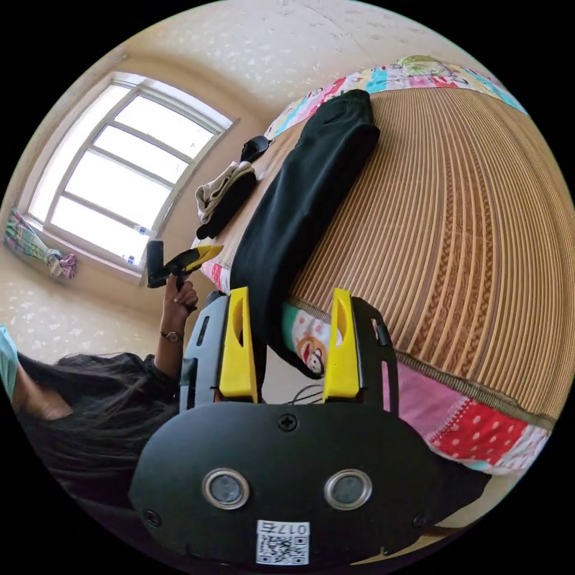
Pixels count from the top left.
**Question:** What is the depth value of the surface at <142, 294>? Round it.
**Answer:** It's 119 cm away.

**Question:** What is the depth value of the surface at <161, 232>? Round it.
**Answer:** It's 114 cm away.

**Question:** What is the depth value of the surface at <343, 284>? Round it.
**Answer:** It's 19 cm away.

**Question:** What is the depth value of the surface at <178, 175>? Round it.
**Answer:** It's 116 cm away.

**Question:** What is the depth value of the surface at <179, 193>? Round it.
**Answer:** It's 111 cm away.

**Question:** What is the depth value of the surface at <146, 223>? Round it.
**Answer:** It's 113 cm away.

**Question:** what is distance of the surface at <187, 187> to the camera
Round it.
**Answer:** That's 112 cm.

